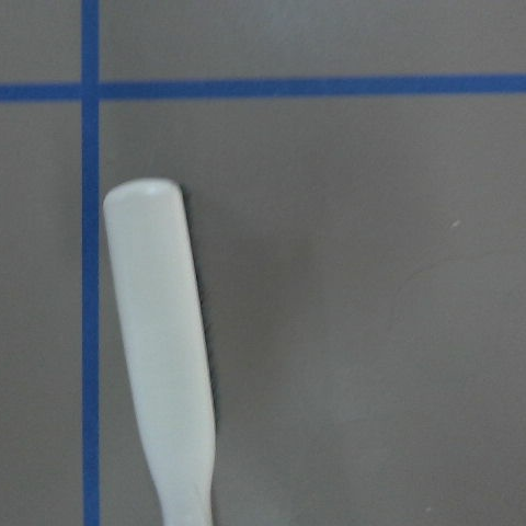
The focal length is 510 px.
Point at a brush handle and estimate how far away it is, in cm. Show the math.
Location: (144, 210)
Opposite edges: (126, 359), (205, 348)
Apparent size = √((205 − 126)² + (359 − 348)²) = 80 px
True size ≈ 4.4 cm
Depth = focal length × true size ÷ apparent size = 510 × 4.4 ÷ 80 = 28.1 cm
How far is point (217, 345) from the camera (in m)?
0.29
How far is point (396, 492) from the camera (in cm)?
29.3
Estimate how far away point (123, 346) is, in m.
0.30
